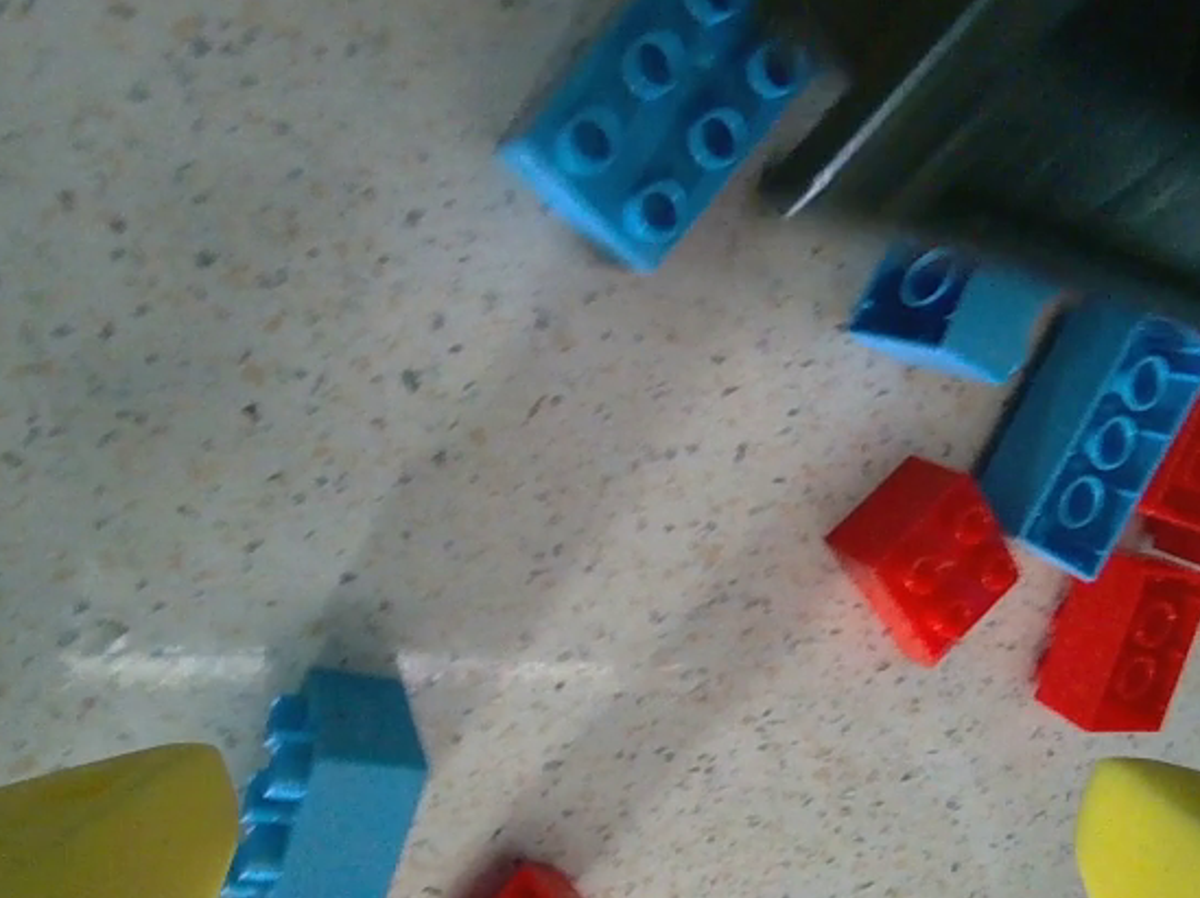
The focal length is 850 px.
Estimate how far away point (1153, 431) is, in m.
0.208
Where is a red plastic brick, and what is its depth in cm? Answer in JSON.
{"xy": [925, 551], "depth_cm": 19.2}
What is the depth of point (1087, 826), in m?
0.092
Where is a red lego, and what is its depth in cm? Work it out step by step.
Location: (1124, 628)
Endpoints: (1086, 728), (1150, 558)
Apparent size = sqrt((1150 - 1086)^2 + (728 - 558)^2) = 182 px
Real size: about 4.9 cm
Distance from the camera = focal length * real size / apparent size = 850 * 4.9 / 182 = 22.9 cm
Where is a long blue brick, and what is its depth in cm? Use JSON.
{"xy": [331, 805], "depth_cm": 14.1}
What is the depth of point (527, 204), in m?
0.157
